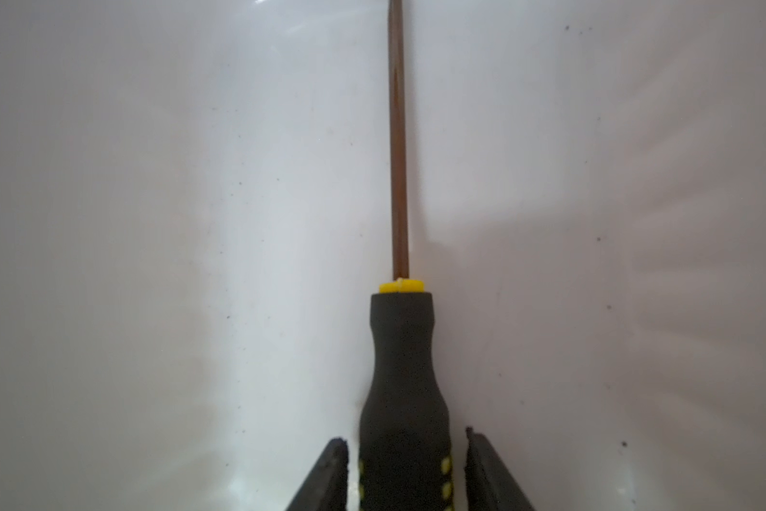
Q1. Find a screwdriver and give the pixel.
A1. <404, 366>

